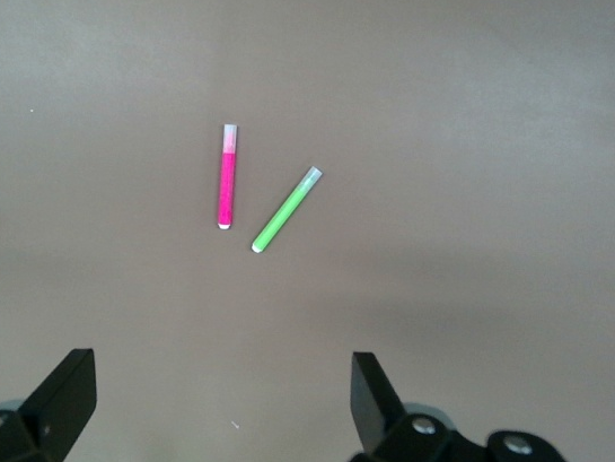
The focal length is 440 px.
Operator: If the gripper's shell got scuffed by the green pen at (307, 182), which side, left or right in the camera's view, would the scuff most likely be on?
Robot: right
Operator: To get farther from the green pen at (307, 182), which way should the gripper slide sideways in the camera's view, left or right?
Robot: left
